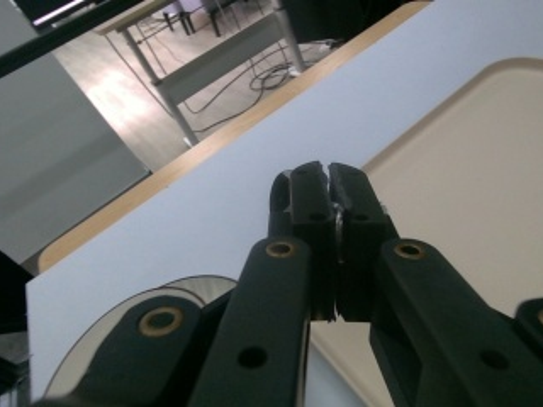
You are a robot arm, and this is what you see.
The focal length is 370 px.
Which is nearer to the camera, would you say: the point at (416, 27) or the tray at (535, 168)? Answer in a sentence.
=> Between the point at (416, 27) and the tray at (535, 168), the lens is nearest to the tray at (535, 168).
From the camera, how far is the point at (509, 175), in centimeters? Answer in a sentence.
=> From where the picture was taken, the point at (509, 175) is about 29 cm away.
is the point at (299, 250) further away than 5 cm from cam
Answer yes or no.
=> yes
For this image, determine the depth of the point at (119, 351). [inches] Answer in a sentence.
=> The z-distance from the camera to the point at (119, 351) is 2 in.
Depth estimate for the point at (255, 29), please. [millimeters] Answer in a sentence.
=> From the viewpoint of this photo, the point at (255, 29) is 1894 mm away.
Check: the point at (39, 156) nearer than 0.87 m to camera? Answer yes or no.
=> no
